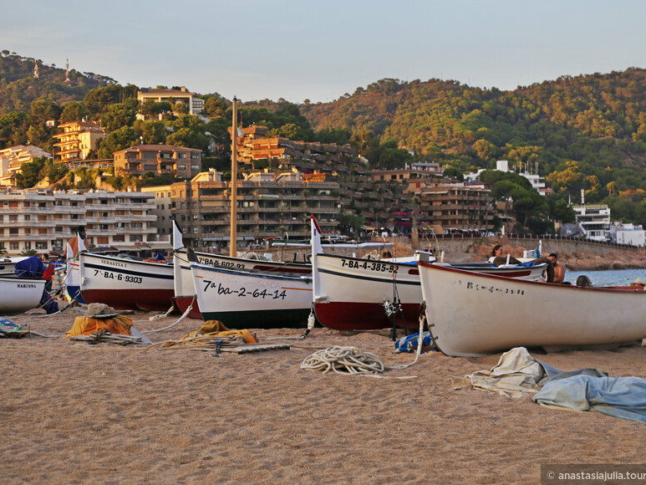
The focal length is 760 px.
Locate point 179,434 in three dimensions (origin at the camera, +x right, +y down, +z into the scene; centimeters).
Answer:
(-130, 174, 694)

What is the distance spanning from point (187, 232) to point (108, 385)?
68893mm

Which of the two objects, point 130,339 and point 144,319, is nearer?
point 130,339

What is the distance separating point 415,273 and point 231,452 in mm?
9239

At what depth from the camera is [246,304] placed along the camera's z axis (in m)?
16.5

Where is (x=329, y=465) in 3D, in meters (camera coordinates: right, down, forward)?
(0.05, 1.77, 6.08)

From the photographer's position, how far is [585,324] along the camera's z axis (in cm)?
1198

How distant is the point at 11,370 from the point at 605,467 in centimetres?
753

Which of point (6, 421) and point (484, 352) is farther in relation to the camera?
point (484, 352)

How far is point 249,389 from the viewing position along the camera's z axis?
9147mm

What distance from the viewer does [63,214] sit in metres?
71.3

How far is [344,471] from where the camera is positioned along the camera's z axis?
19.5 ft

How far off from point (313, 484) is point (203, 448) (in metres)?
1.34

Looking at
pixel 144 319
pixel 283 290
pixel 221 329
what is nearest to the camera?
pixel 221 329

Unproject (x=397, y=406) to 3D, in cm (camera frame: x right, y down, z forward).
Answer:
(81, 179, 835)

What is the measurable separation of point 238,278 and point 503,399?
8.67 m

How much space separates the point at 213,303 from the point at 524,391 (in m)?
8.81

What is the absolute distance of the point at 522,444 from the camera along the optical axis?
6.71 m

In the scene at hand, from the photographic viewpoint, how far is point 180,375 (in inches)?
391

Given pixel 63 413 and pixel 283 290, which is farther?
pixel 283 290

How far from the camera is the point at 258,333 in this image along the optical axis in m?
15.7

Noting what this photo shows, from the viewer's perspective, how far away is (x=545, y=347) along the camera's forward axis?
39.5 feet

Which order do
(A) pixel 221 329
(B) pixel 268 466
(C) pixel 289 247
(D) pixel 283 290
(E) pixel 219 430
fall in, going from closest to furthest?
(B) pixel 268 466 < (E) pixel 219 430 < (A) pixel 221 329 < (D) pixel 283 290 < (C) pixel 289 247
